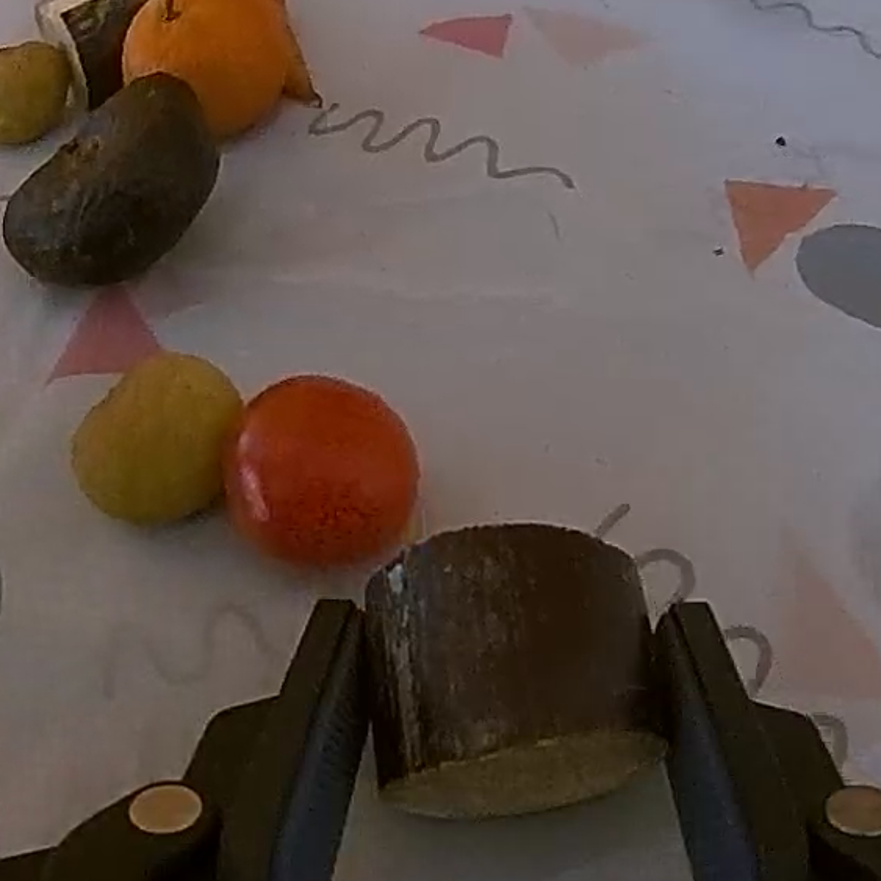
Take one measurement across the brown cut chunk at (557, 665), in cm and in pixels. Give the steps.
Real size ~ 3.3 cm
Edges: (370, 680), (659, 658)
Apparent size = sqrt((659 - 370)**2 + (680 - 658)**2) = 290 px
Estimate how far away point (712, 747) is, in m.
0.087
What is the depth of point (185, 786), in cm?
7.9
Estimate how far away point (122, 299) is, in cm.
17.8
